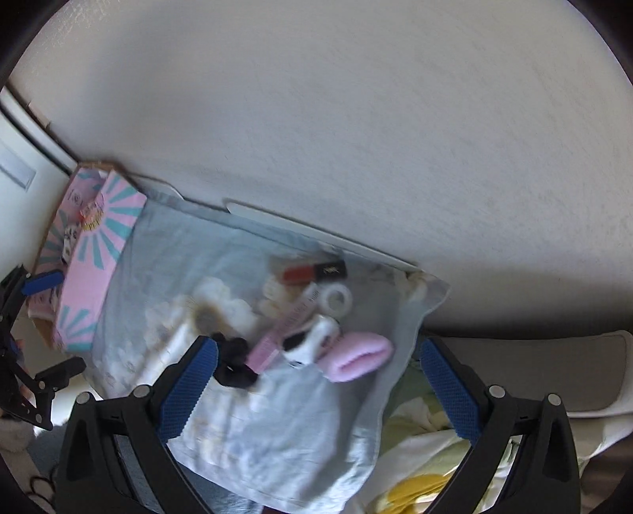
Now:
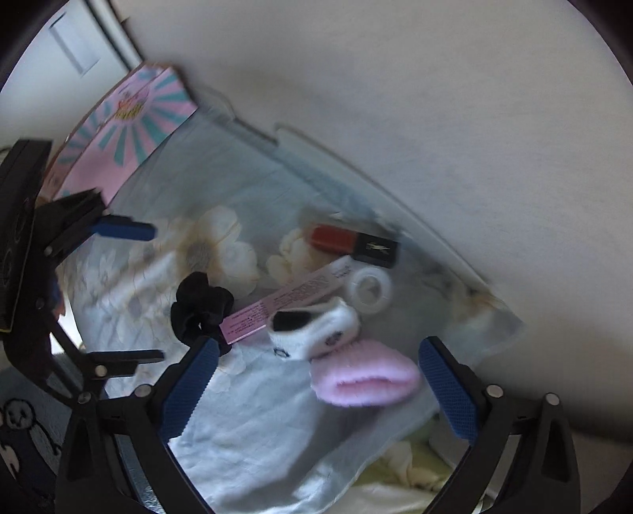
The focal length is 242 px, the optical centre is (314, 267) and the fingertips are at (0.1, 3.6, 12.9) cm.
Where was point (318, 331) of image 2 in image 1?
[314, 340]
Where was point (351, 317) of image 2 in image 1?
[331, 323]
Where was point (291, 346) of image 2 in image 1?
[300, 356]
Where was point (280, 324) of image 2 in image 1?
[287, 345]
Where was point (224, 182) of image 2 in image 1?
[200, 257]
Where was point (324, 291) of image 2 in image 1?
[306, 313]
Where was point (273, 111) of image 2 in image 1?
[216, 189]
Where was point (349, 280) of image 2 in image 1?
[320, 299]
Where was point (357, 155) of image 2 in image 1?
[294, 212]
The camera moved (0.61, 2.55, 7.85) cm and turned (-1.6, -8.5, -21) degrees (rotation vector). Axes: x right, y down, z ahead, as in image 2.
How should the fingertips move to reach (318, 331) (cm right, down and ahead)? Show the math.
Same point in image 1: (314, 340)
Lens distortion: small
With the camera's turn undone = (314, 340) rotated by (1.6, 8.5, 21) degrees = (324, 335)
Shift in x = 324 - 318 = 6 px, too small to triangulate
Depth by eye ~ 16.1 cm
Right of the camera = (x - centre x) * depth / focal length = (318 - 314) * 16.1 / 242 = 0.3 cm
Down from the camera = (y - centre y) * depth / focal length = (331 - 267) * 16.1 / 242 = 4.3 cm
Offset = (right, down, depth) - fingertips = (0.3, 4.3, 16.1) - (0.1, 3.6, 12.9) = (0.2, 0.7, 3.2) cm
Is that point where the fingertips would close? no
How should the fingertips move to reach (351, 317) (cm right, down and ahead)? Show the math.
Same point in image 1: (331, 323)
Lens distortion: small
With the camera's turn undone = (331, 323) rotated by (1.6, 8.5, 21) degrees = (346, 326)
Shift in y = 326 - 317 = 9 px, too small to triangulate
Depth by eye ~ 16.7 cm
Right of the camera = (x - centre x) * depth / focal length = (351 - 314) * 16.7 / 242 = 2.6 cm
Down from the camera = (y - centre y) * depth / focal length = (317 - 267) * 16.7 / 242 = 3.5 cm
Offset = (right, down, depth) - fingertips = (2.6, 3.5, 16.7) - (0.1, 3.6, 12.9) = (2.5, -0.1, 3.8) cm
Is that point where the fingertips would close? no
